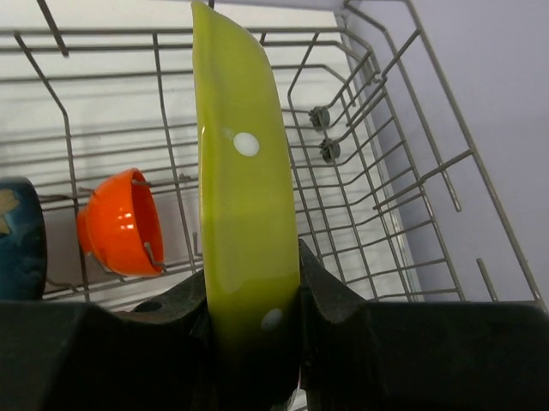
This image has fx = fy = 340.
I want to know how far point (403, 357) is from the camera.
3.0cm.
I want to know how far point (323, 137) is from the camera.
49.3cm.
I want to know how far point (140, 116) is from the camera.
43.6cm.
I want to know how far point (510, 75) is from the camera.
36.2cm.
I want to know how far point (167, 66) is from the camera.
46.4cm.
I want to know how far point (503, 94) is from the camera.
37.2cm.
